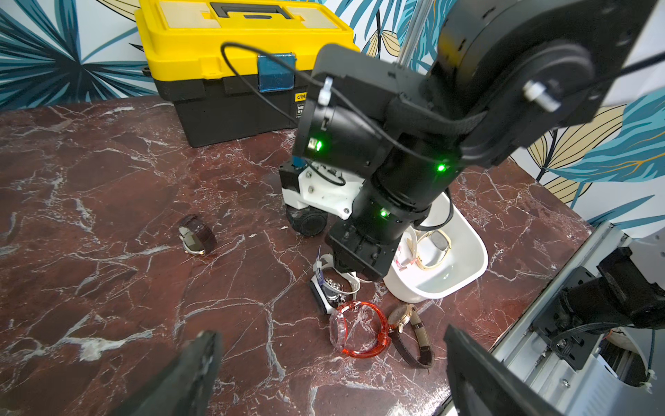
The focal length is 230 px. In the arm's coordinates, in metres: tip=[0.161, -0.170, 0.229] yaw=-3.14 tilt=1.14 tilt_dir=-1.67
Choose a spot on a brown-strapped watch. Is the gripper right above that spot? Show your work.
Brown-strapped watch: pixel (405, 315)
Spot straight below the gripper: (290, 377)
Error right in the image ≈ 0.139 m
Error up in the image ≈ 0.061 m
Image right, in the arm's axes = (cos(yaw), sin(yaw)) = (cos(-3.14), sin(-3.14)) = (-1.000, -0.002)
Image up, in the arm's axes = (-sin(yaw), cos(yaw)) = (0.002, -1.000)
Move = error right · image right + error up · image up = 0.139 · (-1.000, -0.002) + 0.061 · (0.002, -1.000) = (-0.139, -0.061) m
Goal = tip + move = (0.161, -0.170) + (-0.139, -0.061) = (0.022, -0.231) m
Distance to move = √((-0.139)² + (-0.061)²) = 0.152 m
Lined up (within 0.02 m)? 0.152 ≥ 0.02, so no
